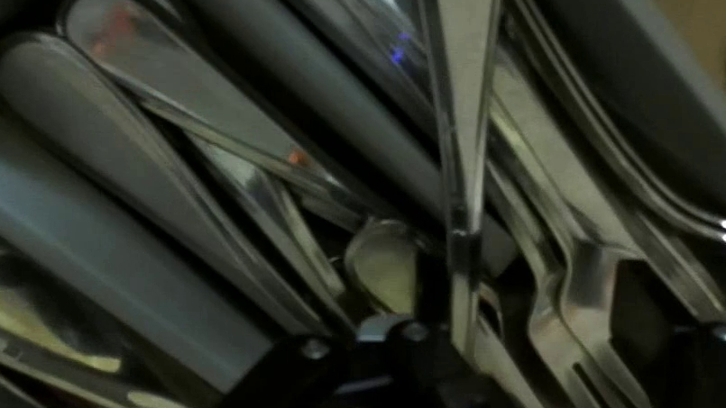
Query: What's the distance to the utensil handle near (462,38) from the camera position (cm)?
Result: 13.5 cm.
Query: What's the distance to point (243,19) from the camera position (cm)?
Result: 15.0 cm.
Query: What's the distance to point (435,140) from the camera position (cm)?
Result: 15.7 cm.
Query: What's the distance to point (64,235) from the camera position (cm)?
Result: 13.8 cm.
